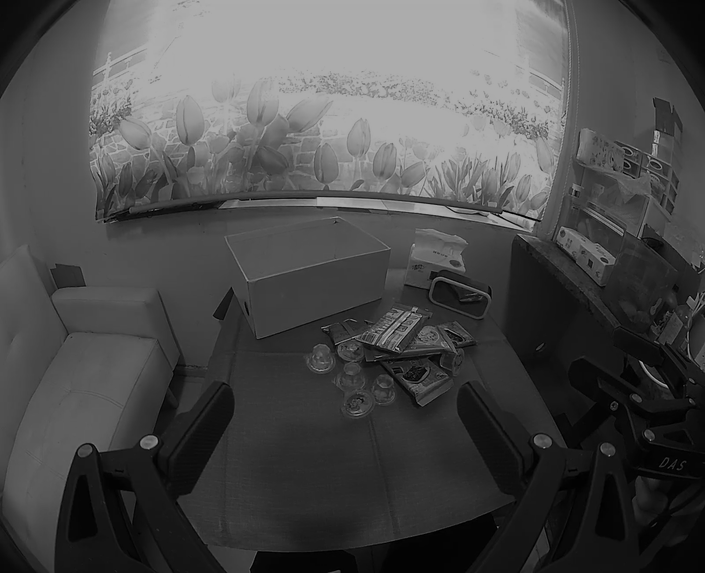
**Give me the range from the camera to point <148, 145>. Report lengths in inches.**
approximately 18.8 in

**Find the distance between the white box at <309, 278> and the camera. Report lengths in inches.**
approximately 17.7 in

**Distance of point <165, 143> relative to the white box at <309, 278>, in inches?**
approximately 21.7 in

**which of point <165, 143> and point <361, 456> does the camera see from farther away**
point <165, 143>

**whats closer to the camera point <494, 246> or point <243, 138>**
point <243, 138>

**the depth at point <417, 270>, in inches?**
approximately 24.2 in

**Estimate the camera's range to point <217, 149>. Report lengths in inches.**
approximately 20.8 in

